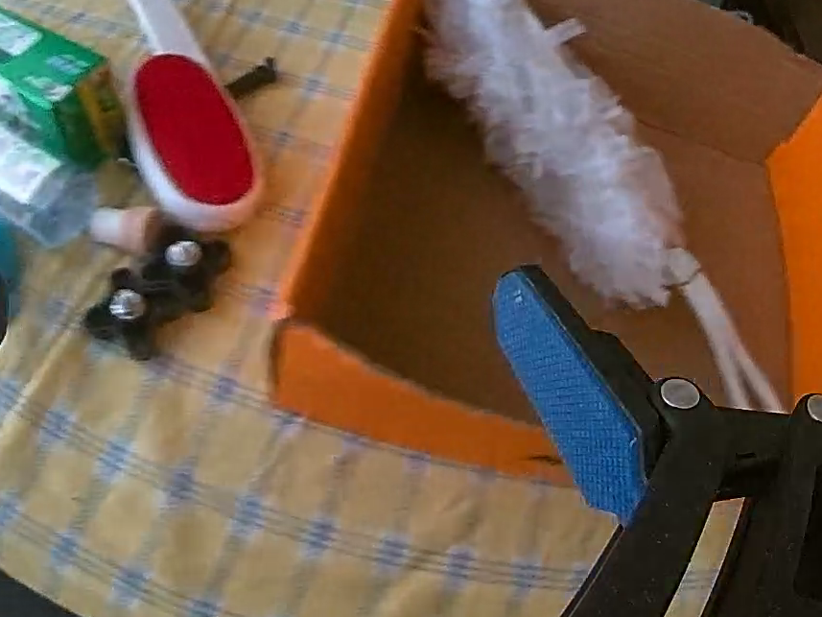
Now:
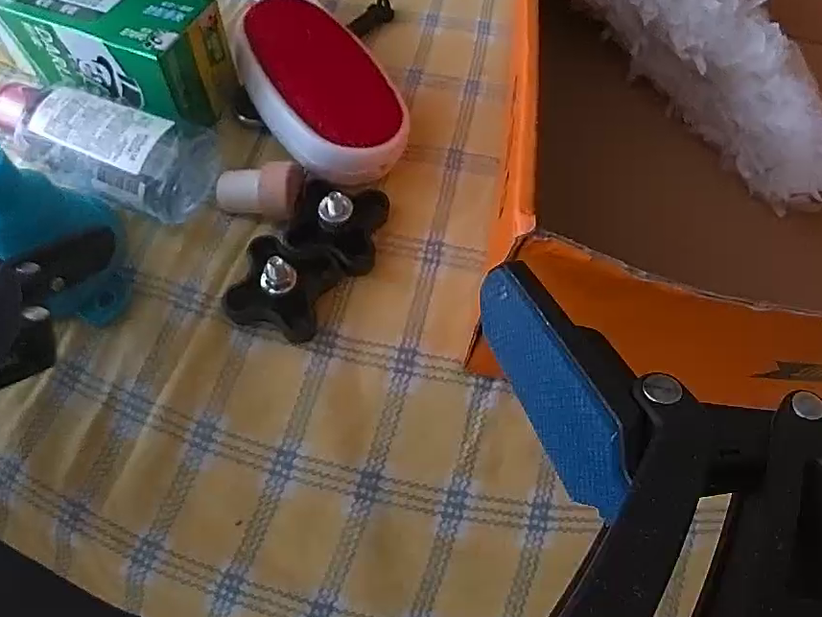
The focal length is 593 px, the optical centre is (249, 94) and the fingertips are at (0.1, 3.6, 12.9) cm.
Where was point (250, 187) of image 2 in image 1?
[115, 226]
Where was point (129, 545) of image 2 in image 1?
out of view
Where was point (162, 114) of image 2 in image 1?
[53, 153]
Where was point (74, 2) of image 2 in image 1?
out of view
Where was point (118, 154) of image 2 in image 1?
[12, 184]
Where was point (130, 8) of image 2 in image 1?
[37, 56]
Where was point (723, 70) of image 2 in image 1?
[560, 177]
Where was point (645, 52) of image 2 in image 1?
[494, 146]
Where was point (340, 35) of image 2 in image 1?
[215, 98]
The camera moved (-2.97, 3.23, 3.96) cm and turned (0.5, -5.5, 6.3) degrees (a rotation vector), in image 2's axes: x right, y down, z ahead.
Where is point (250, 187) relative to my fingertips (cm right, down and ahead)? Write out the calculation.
Same point in image 1: (115, 226)
Lens distortion: too large to triangulate
Depth by eye ≈ 23.2 cm
Right of the camera = (x - centre x) * depth / focal length = (250 - 249) * 23.2 / 593 = 0.0 cm
Down from the camera = (y - centre y) * depth / focal length = (187 - 94) * 23.2 / 593 = 3.6 cm
Offset = (right, down, depth) - fingertips = (0.0, 3.6, 23.2) - (0.1, 3.6, 12.9) = (-0.1, 0.0, 10.3) cm
Between the fingers? no
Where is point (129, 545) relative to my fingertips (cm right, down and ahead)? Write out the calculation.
Same point in image 1: out of view, so can't triangulate
Depth by eye ≈ 15.0 cm
Right of the camera ≈ -4.0 cm
Down from the camera ≈ 14.8 cm
Offset = (right, down, depth) - fingertips = (-4.0, 14.8, 15.0) - (0.1, 3.6, 12.9) = (-4.1, 11.2, 2.1) cm
Between the fingers? no
